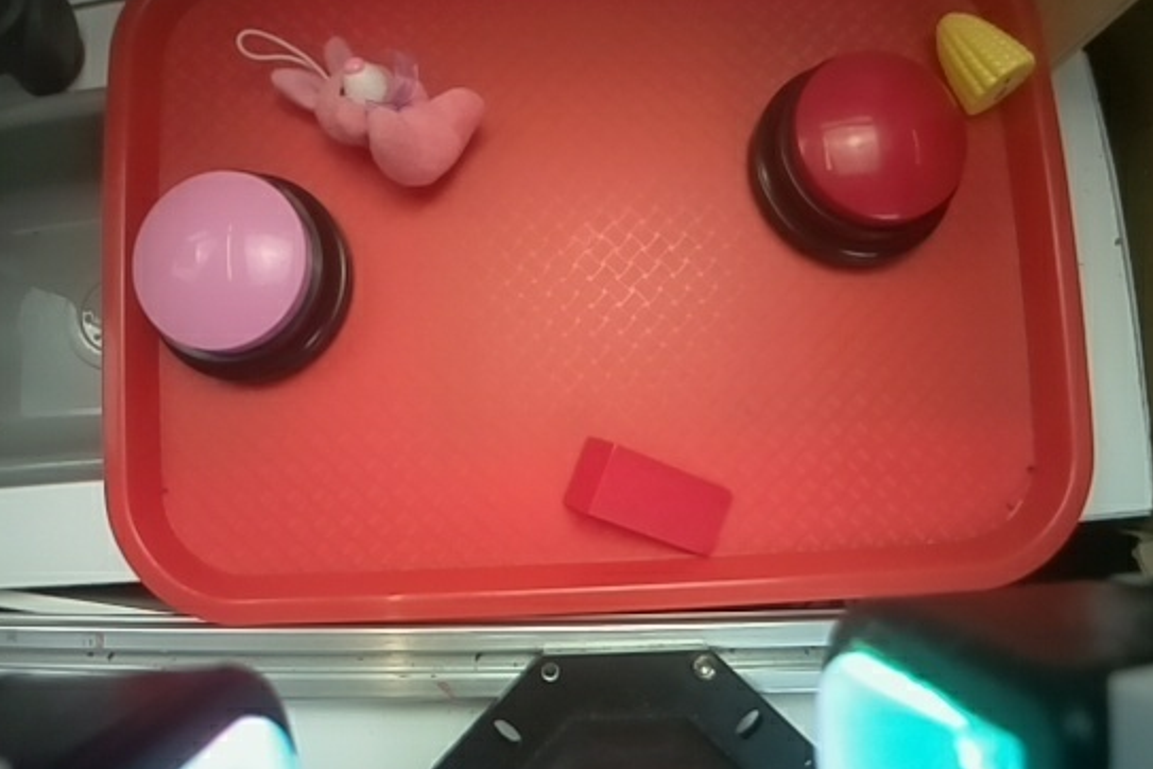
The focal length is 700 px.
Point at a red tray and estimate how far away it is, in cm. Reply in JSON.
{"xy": [561, 583], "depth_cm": 28.5}
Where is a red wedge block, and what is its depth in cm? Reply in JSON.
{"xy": [648, 496], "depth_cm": 28.4}
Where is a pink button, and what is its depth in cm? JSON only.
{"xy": [230, 262], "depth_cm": 26.1}
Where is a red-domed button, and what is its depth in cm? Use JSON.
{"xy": [867, 145], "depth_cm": 26.8}
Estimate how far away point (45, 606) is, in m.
0.300
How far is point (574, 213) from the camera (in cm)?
29.7
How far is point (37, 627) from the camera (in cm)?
29.9
